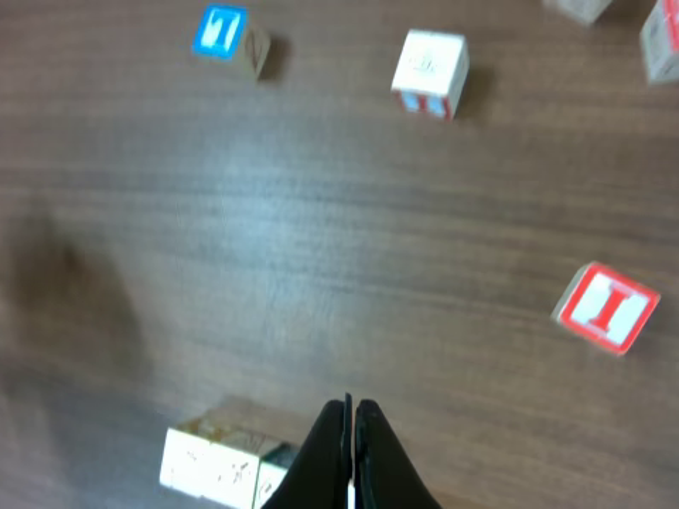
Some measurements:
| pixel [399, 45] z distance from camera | 10.5 inches |
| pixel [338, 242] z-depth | 10.5 inches |
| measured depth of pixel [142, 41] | 13.2 inches |
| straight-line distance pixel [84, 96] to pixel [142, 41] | 2.4 inches |
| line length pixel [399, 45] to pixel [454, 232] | 4.6 inches |
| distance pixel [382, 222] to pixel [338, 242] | 1.1 inches |
